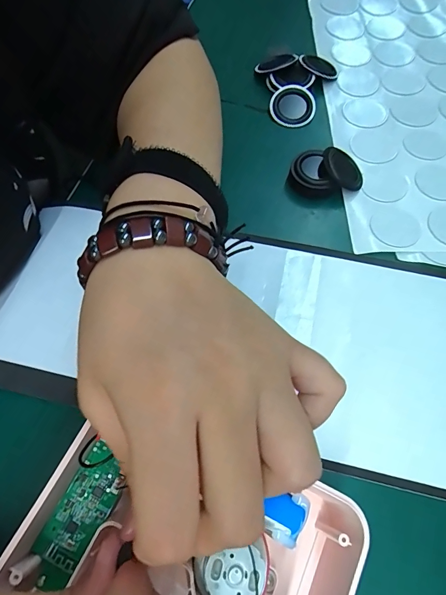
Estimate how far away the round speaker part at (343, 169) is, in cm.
27.2
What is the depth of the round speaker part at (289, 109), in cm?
31.2
